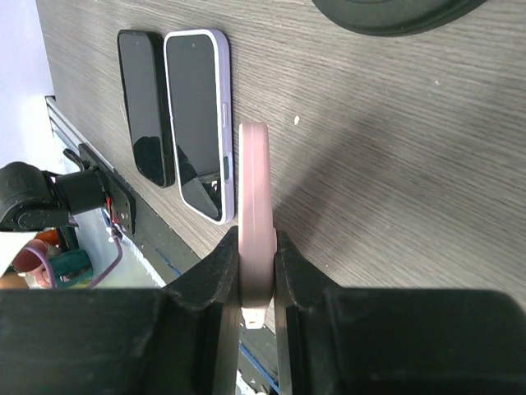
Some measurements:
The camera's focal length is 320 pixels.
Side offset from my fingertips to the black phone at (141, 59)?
I'd say 11.0 centimetres left.
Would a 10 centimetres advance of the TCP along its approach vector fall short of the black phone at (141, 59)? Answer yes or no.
Yes
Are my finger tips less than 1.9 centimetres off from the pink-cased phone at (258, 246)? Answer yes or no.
No
